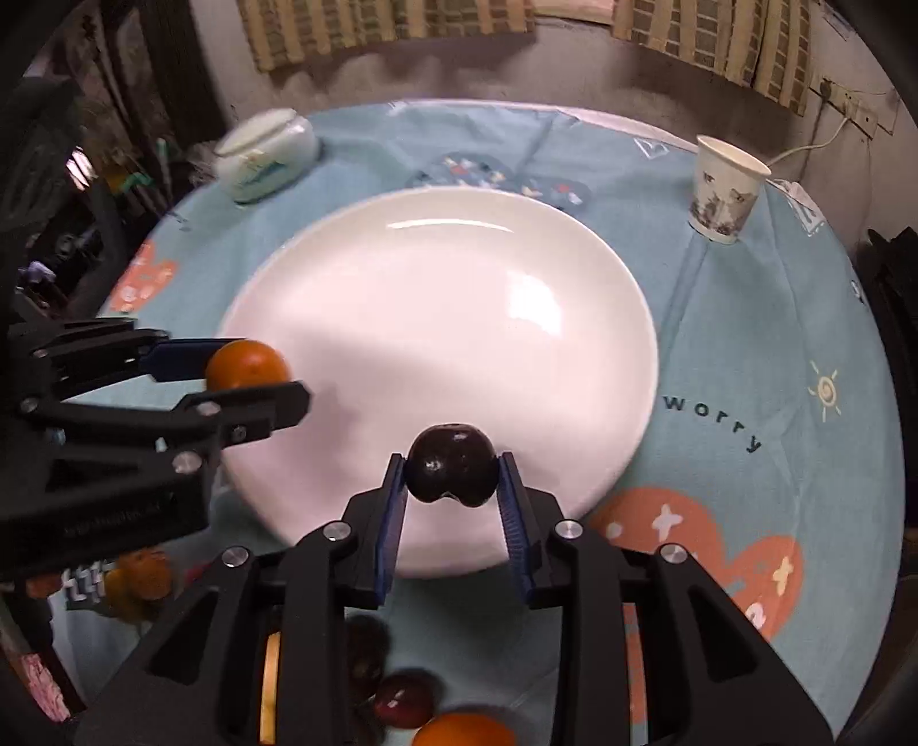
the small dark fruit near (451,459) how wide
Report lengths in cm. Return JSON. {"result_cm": 3.1}
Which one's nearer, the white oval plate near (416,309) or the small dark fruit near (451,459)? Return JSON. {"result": "small dark fruit"}
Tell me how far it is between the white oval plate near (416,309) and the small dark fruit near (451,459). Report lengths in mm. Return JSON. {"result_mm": 128}
